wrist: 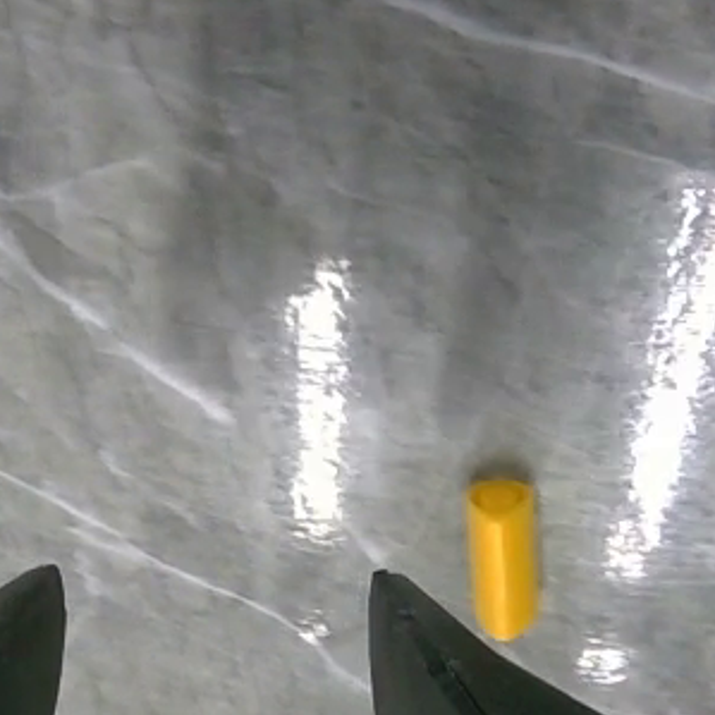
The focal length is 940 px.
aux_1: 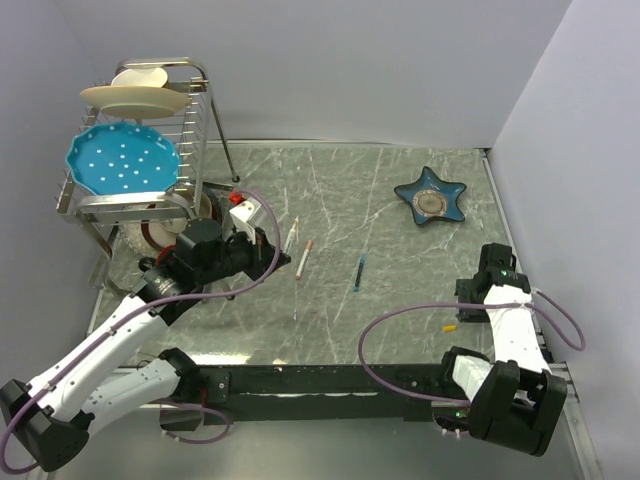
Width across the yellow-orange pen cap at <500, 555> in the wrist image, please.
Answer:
1.2 centimetres or so.
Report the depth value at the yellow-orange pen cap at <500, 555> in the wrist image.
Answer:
Approximately 17.0 centimetres.
